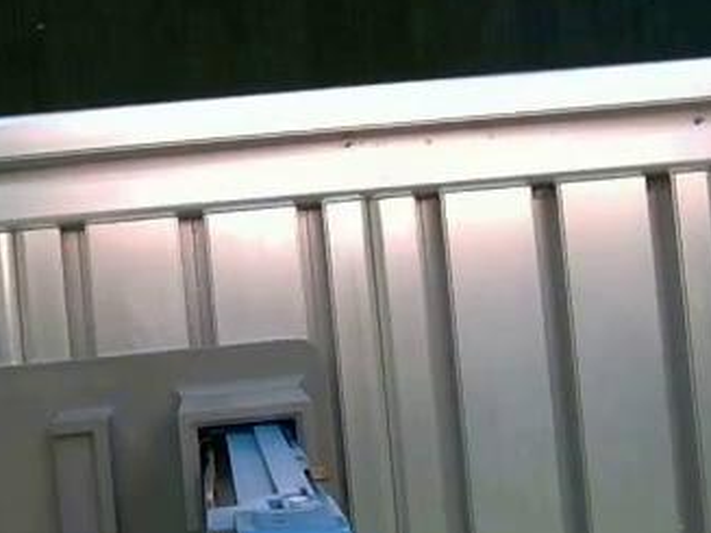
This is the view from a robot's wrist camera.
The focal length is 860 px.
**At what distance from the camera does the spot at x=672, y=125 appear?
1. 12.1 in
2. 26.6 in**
1

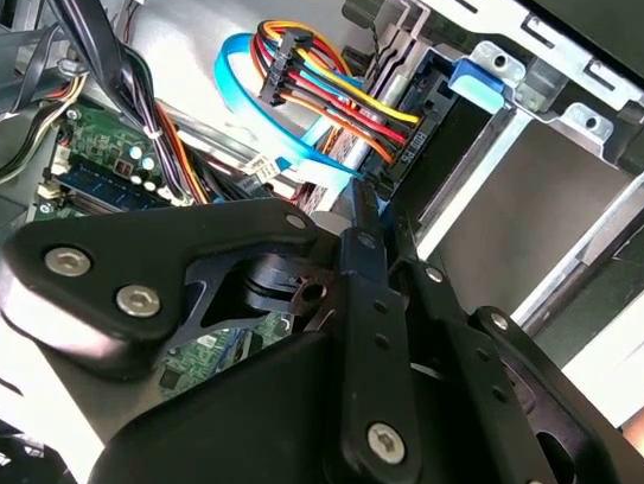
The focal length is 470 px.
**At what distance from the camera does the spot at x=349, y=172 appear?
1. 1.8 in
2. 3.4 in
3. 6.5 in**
3

